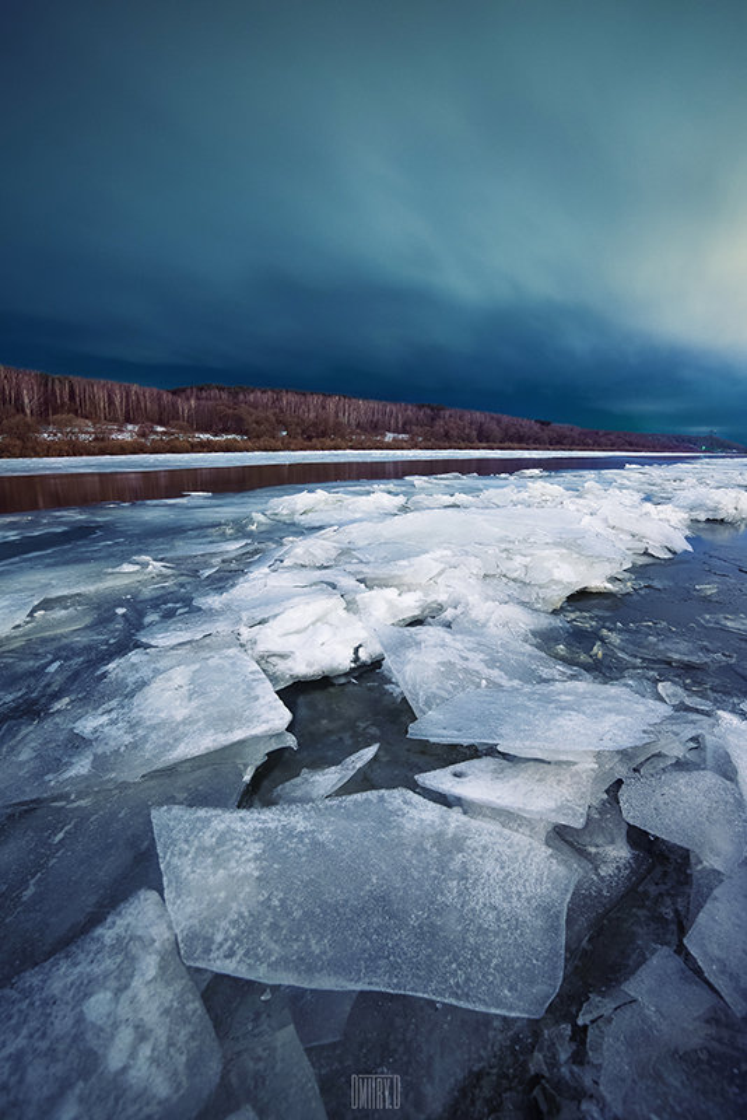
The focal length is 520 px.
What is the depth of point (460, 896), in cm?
110.7
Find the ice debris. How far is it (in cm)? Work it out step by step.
Pixel: (367, 899)
Opposite edges: (161, 865), (560, 924)
Size in pixels = sqrt((560 - 161)^2 + (924 - 865)^2) = 403 px
Actual size: about 85.0 cm
Distance = focal length * actual size / size in pixels = 520 * 85.0 / 403 = 109.7 cm
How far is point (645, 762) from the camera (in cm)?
151.1
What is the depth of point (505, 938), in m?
1.03
